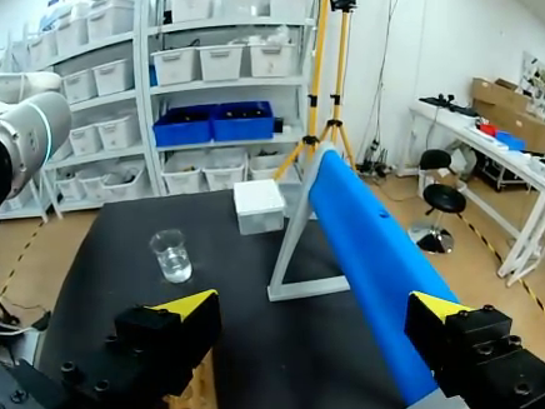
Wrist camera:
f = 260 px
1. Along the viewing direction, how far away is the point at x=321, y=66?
80.0 in
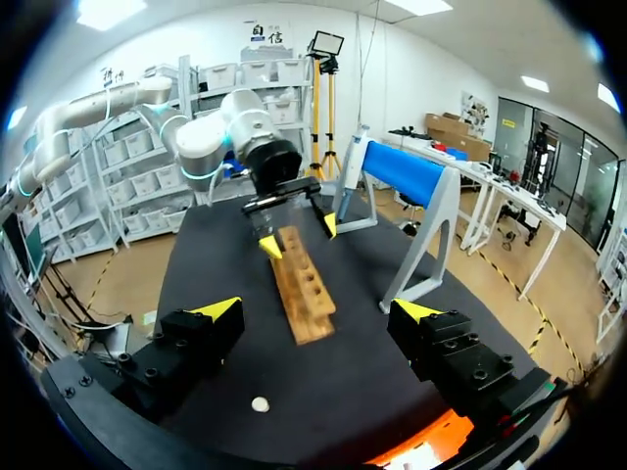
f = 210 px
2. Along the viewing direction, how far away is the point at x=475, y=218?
57.4 in
